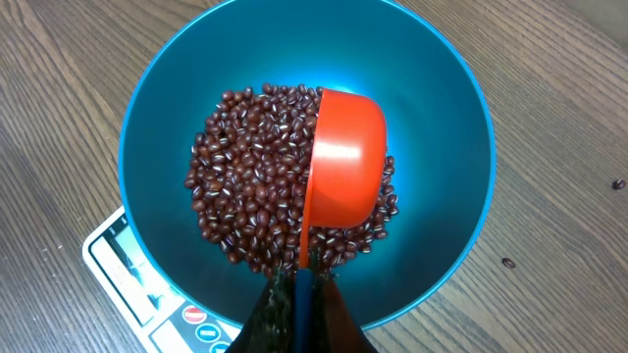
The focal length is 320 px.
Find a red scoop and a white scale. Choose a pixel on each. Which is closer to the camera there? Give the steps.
Red scoop: pixel (343, 168), depth ≈ 11.9 cm
White scale: pixel (129, 265), depth ≈ 21.2 cm
Comparison: 11.9 < 21.2
Answer: red scoop
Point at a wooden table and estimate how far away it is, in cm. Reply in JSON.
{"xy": [549, 235], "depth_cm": 23.3}
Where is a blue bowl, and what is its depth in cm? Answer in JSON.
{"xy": [443, 127], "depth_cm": 17.0}
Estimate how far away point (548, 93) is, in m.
0.264
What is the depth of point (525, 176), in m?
0.245
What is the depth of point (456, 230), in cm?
14.1
